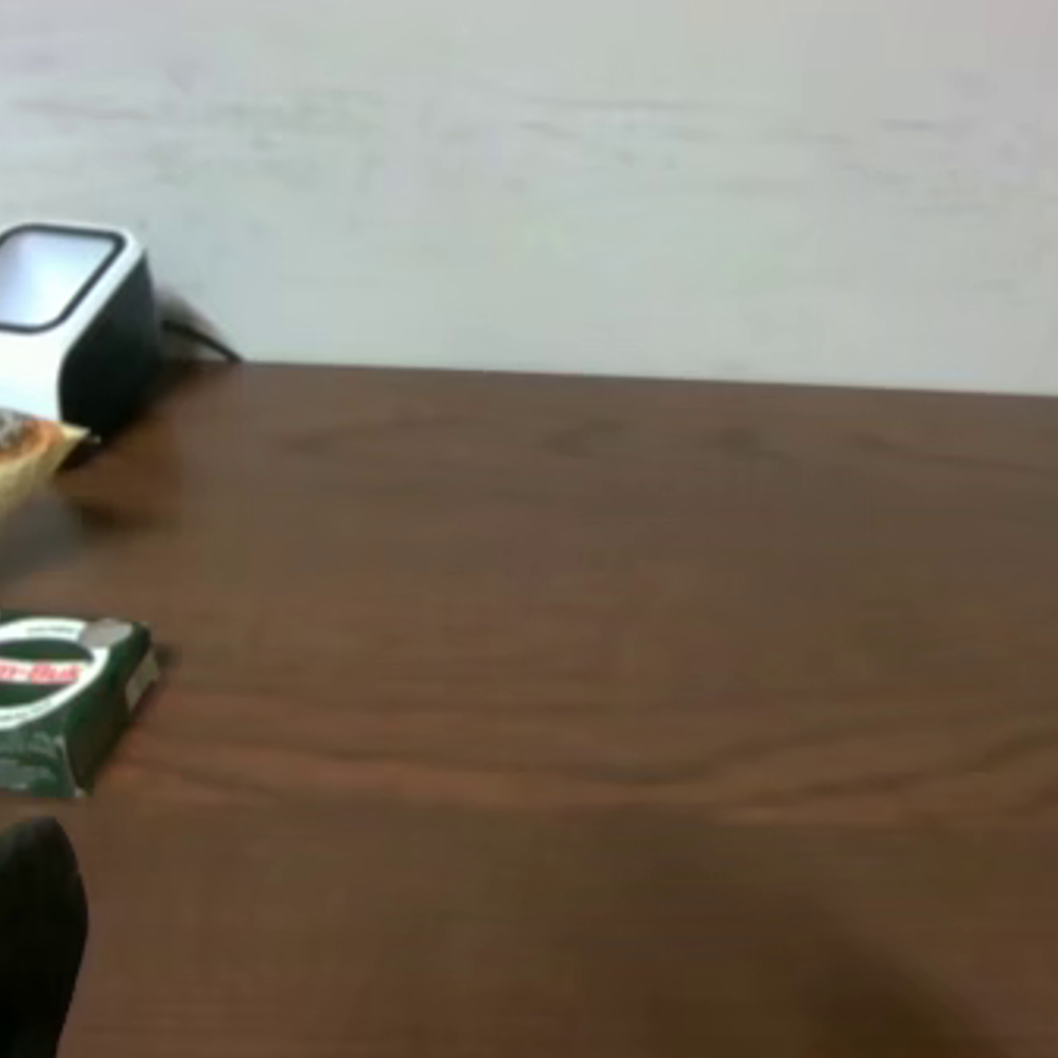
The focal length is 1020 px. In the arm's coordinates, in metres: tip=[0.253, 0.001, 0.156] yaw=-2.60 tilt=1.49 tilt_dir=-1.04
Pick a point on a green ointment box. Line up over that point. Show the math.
Green ointment box: at (7, 720)
Going straight down, the gripper lands: below the picture
Error right in the picture ≈ -0.170 m
Error up in the picture ≈ 0.177 m
Picture right, in the arm's axes = (cos(yaw), sin(yaw)) = (cos(-2.60), sin(-2.60)) = (-0.857, -0.516)
Picture up, in the arm's axes = (-sin(yaw), cos(yaw)) = (0.516, -0.857)
Move = error right · picture right + error up · picture up = -0.170 · (-0.857, -0.516) + 0.177 · (0.516, -0.857) = (0.237, -0.064) m
Goal = tip + move = (0.253, 0.001) + (0.237, -0.064) = (0.490, -0.063) m
Distance to move = √(0.237² + (-0.064)²) = 0.245 m
Already lined up (within 0.02 m)? 0.245 ≥ 0.02, so no
